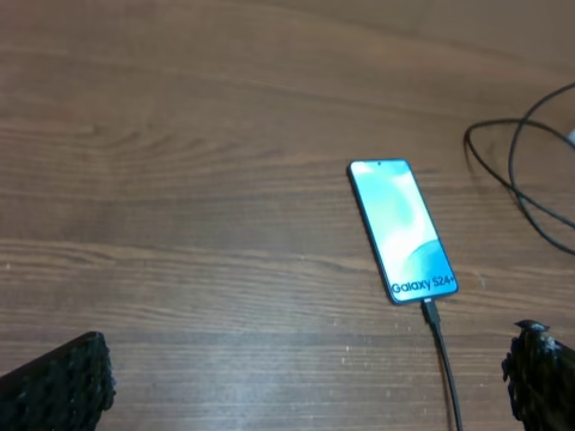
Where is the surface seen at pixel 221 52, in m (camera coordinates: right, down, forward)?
(-0.079, -0.195, 0.466)

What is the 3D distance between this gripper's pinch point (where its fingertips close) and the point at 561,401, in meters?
0.056

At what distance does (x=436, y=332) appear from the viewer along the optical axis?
352mm

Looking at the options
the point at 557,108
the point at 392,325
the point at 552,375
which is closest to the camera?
the point at 552,375

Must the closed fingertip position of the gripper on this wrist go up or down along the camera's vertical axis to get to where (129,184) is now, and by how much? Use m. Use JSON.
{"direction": "up", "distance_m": 0.061}

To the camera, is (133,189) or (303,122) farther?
(303,122)

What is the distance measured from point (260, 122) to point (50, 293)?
255 millimetres

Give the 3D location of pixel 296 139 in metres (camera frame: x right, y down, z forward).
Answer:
(0.010, -0.083, 0.428)

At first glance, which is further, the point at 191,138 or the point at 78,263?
the point at 191,138

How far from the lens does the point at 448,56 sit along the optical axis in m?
0.581

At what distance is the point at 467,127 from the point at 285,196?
290mm

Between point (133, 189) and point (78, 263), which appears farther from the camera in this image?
point (133, 189)

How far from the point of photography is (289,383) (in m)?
0.305

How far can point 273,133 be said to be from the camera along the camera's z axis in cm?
42.4

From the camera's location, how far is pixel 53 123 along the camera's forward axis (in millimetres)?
365

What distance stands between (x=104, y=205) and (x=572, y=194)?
0.554m

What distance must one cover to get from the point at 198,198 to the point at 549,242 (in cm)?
40.2

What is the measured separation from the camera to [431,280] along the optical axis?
371mm

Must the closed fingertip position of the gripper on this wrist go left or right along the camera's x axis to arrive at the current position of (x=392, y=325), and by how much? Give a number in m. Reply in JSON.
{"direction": "right", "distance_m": 0.093}

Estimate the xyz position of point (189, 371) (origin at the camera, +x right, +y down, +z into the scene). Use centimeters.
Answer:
(-7.3, 11.7, 29.2)

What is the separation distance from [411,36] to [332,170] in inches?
12.23

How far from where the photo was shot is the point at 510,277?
16.01 inches

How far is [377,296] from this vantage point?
35.9cm

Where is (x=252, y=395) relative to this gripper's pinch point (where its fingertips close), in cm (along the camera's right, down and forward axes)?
(-2.8, 10.3, 20.0)

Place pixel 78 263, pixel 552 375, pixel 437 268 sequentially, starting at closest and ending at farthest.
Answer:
pixel 552 375 → pixel 78 263 → pixel 437 268

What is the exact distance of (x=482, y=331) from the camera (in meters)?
0.368

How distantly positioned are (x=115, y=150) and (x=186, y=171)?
0.067 m
